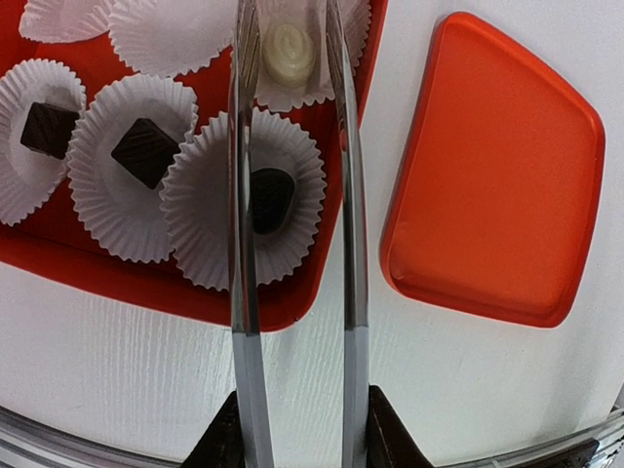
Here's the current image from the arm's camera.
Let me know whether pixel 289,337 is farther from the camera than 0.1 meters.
yes
